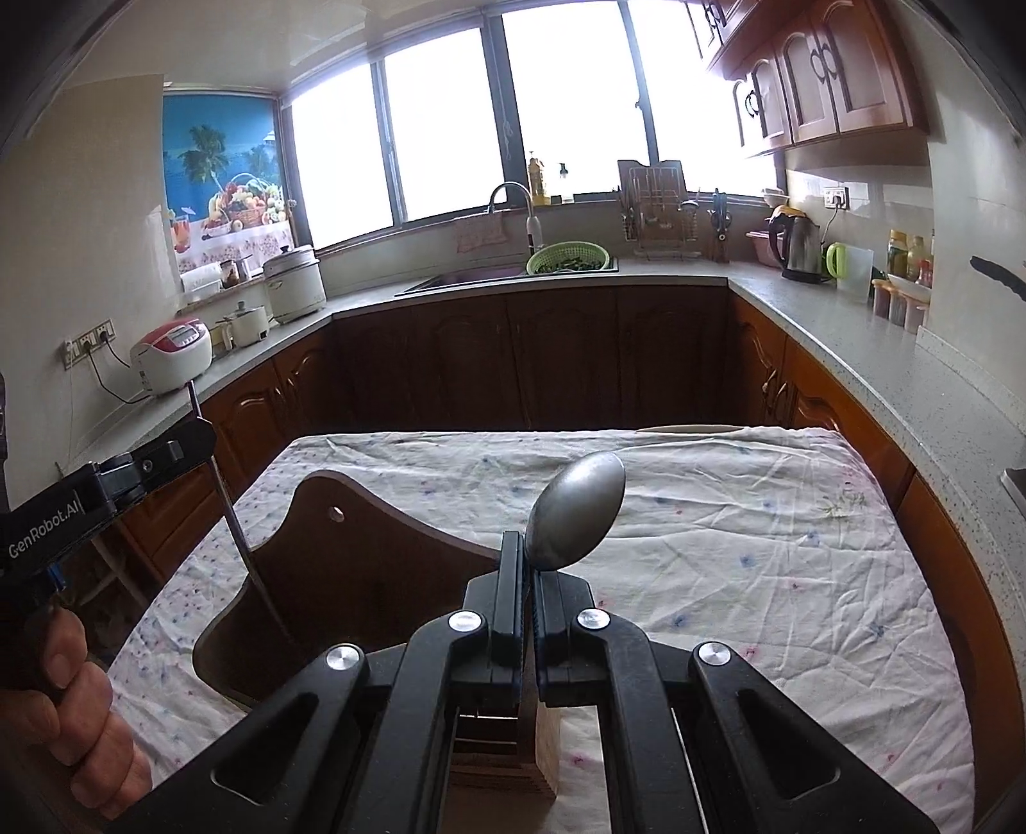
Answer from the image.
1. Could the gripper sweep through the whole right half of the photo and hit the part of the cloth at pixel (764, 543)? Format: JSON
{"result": "yes"}
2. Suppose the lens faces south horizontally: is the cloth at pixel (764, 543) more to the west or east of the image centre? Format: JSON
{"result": "west"}
